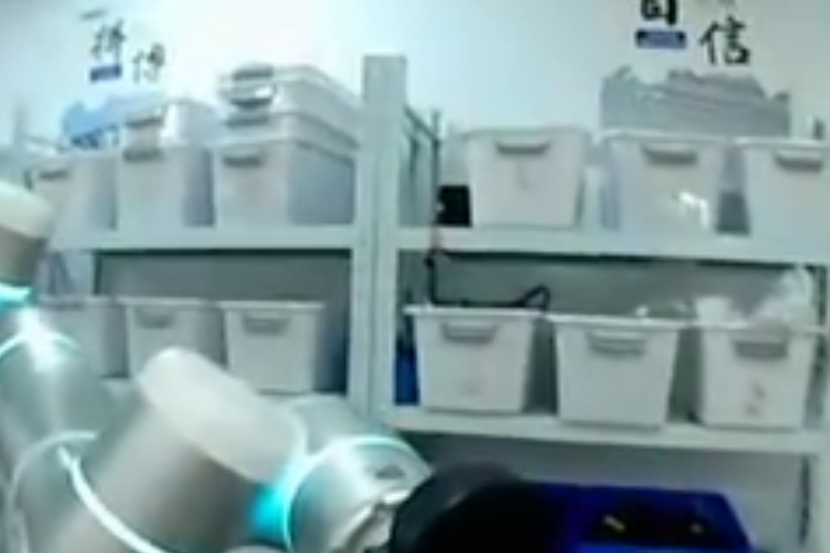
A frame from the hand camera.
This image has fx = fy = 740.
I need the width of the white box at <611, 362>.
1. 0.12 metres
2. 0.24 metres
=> 2
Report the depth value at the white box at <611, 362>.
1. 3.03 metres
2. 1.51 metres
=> 2
